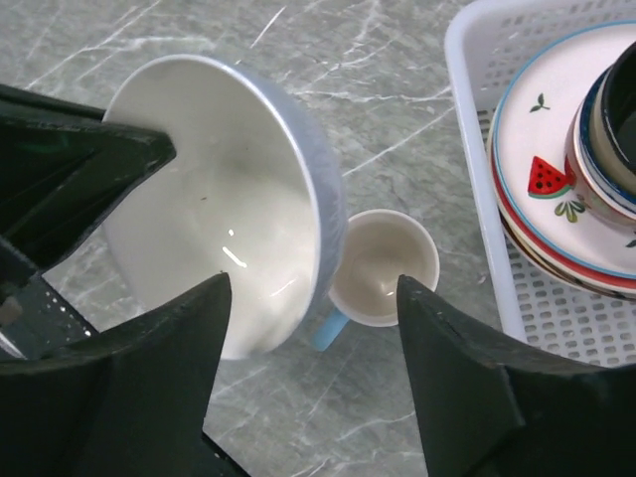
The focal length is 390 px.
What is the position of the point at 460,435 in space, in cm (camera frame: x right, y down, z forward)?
(2.7, 4.0, 7.7)

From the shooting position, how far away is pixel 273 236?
0.200 metres

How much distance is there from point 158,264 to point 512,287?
220 mm

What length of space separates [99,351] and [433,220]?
1.111 ft

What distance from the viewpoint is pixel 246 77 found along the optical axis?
12.9 centimetres

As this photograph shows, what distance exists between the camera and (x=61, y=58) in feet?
1.463

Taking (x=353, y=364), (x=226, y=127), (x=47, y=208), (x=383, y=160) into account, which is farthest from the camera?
(x=383, y=160)

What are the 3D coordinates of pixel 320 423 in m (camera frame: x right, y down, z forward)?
(-0.005, 0.175, 0.362)

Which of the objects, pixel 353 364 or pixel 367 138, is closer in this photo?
pixel 353 364

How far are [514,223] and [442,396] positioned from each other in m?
0.244

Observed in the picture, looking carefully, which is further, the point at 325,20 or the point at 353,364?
the point at 325,20

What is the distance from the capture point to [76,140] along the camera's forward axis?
0.488ft

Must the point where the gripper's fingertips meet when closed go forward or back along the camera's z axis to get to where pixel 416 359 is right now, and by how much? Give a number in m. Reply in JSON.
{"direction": "back", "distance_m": 0.035}

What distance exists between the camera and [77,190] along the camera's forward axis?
0.156 metres

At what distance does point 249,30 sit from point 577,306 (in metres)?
0.431

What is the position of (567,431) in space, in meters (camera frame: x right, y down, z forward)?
(0.030, 0.024, 0.048)

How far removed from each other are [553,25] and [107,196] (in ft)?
1.131

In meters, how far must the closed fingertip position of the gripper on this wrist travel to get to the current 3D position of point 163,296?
0.083

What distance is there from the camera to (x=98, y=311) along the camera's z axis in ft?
1.311

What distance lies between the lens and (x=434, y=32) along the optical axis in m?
0.404

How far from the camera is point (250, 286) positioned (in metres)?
0.196

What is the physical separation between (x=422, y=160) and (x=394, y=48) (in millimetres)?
126

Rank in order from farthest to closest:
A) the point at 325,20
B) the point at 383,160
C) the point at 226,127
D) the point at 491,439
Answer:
the point at 325,20 > the point at 383,160 > the point at 226,127 > the point at 491,439

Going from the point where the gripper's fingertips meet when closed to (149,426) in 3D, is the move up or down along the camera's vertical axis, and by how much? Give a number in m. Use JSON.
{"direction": "down", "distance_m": 0.022}

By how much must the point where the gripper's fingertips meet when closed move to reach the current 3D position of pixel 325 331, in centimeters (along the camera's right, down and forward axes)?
(0.5, 4.9, 12.9)

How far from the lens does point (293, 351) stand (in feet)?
1.227

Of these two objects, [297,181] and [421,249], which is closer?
[297,181]
